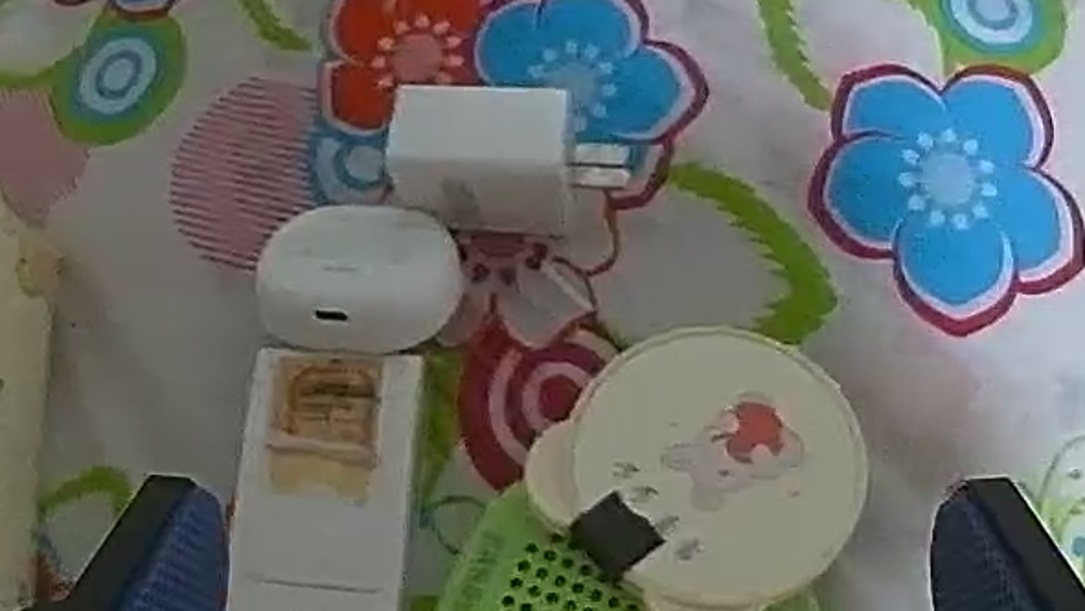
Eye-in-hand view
Prompt: Edge to edge, how wide is the cream round compact in meters? No need to be exact. Answer in JSON.
Response: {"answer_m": 0.07}

Prompt: Estimate depth: the cream round compact. (in meters) No need to be exact. Answer in JSON.
Response: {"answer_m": 0.27}

